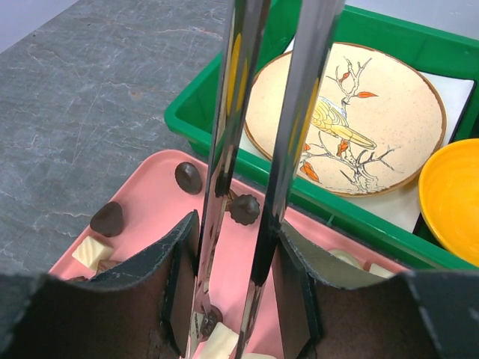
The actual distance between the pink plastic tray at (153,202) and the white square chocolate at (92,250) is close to 0.07 m.
